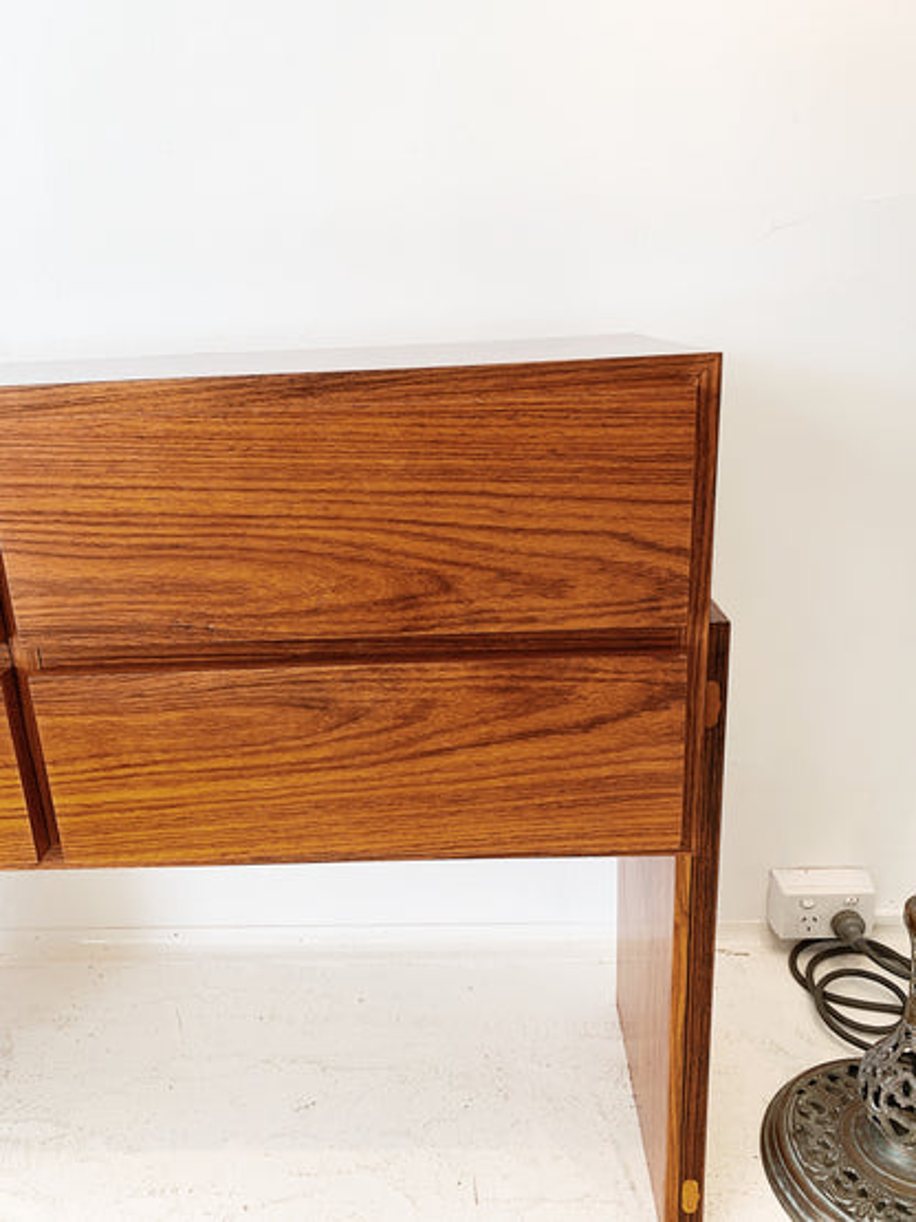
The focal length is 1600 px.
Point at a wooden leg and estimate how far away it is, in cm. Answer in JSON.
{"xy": [674, 978], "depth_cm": 133.8}
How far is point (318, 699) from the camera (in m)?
1.254
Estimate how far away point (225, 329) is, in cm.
157.6
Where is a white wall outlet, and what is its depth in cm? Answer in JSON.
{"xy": [818, 901], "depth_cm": 171.3}
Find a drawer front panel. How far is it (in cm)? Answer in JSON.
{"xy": [366, 760], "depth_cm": 126.4}
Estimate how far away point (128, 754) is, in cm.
127.0
